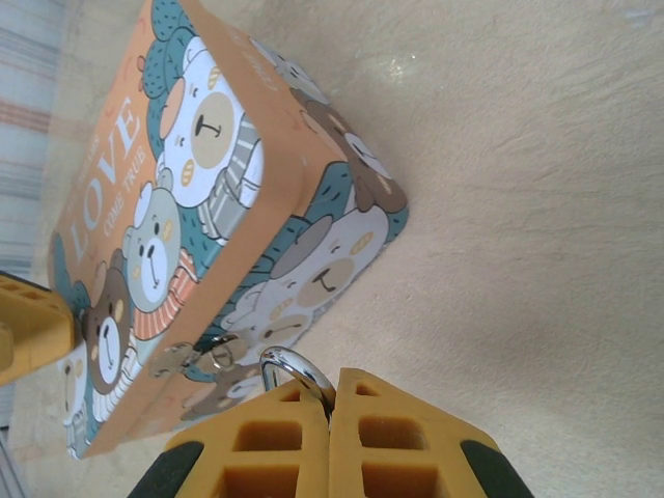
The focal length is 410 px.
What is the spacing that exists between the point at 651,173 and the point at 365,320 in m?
0.10

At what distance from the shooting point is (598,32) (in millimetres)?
118

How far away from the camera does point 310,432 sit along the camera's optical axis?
0.07 meters

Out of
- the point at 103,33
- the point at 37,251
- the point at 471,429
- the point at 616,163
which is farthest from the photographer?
the point at 37,251

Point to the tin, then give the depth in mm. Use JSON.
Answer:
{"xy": [134, 197], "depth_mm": 153}

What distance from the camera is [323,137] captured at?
0.423ft

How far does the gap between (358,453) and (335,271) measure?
0.10 meters

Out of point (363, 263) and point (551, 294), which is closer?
point (551, 294)

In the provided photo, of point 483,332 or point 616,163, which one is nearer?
point 616,163

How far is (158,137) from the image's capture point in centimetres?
14.4

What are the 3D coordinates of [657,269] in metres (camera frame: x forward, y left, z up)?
(0.103, -0.084, -0.006)

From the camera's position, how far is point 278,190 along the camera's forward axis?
0.10 m

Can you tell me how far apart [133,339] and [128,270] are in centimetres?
2.6

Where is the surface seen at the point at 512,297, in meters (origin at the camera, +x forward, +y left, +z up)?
(0.127, -0.057, -0.016)

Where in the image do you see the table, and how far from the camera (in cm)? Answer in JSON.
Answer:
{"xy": [540, 209], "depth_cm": 12.4}

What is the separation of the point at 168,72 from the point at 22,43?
0.67 meters

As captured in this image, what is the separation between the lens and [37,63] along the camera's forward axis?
2.061ft

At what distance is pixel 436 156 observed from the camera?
15.0cm

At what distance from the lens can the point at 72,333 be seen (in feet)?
0.58
